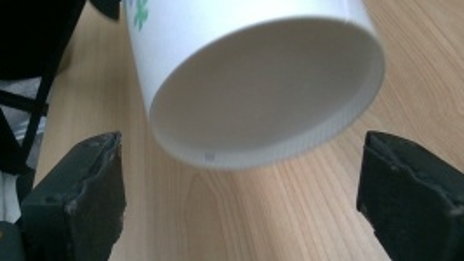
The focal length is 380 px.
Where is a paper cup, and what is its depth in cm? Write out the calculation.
Position in the image: (259, 54)
Edges: (134, 56), (367, 17)
Apparent span = √((367 - 134)² + (56 - 17)²) = 236 px
Real span ≈ 5.0 cm
Depth = focal length × real span / apparent span = 380 × 5.0 / 236 = 8.1 cm
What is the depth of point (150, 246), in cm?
23.4
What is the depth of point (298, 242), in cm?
21.4
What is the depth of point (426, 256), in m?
0.073
